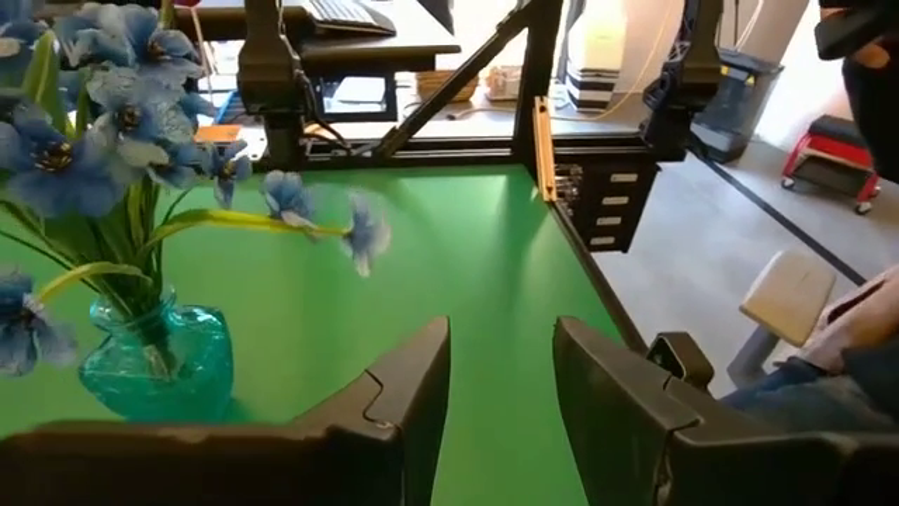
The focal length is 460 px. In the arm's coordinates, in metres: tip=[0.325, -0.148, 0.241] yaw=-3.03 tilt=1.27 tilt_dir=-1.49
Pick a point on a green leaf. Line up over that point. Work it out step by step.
Green leaf: pixel (42, 75)
Where the gripper would land: below the image
Gap right in the image ~ -0.172 m
Gap up in the image ~ 0.108 m
Image right, in the arm's axes = (cos(yaw), sin(yaw)) = (cos(-3.03), sin(-3.03)) = (-0.994, -0.111)
Image up, in the arm's axes = (-sin(yaw), cos(yaw)) = (0.111, -0.994)
Move = gap right * image right + gap up * image up = -0.172 * (-0.994, -0.111) + 0.108 * (0.111, -0.994) = (0.183, -0.088) m
Target = tip + move = (0.325, -0.148) + (0.183, -0.088) = (0.508, -0.236) m
Length of the move = sqrt(0.183**2 + (-0.088)**2) = 0.203 m
Lined up to begin with (within 0.02 m)? 0.203 >= 0.02, so no
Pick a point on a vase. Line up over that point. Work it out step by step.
Vase: pixel (158, 373)
Where the gripper would land: below the image
Gap right in the image ~ -0.190 m
Gap up in the image ~ 0.111 m
Image right, in the arm's axes = (cos(yaw), sin(yaw)) = (cos(-3.03), sin(-3.03)) = (-0.994, -0.111)
Image up, in the arm's axes = (-sin(yaw), cos(yaw)) = (0.111, -0.994)
Move = gap right * image right + gap up * image up = -0.190 * (-0.994, -0.111) + 0.111 * (0.111, -0.994) = (0.201, -0.089) m
Target = tip + move = (0.325, -0.148) + (0.201, -0.089) = (0.526, -0.237) m
Length of the move = sqrt(0.201**2 + (-0.089)**2) = 0.220 m
Lined up to begin with (within 0.02 m)? 0.220 >= 0.02, so no
